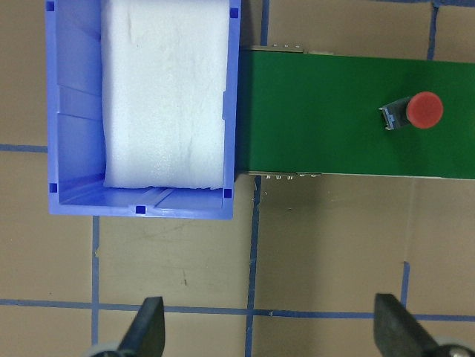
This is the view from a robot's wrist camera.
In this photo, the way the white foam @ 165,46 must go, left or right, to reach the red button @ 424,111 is right.
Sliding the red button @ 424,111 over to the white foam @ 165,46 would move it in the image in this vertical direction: up.
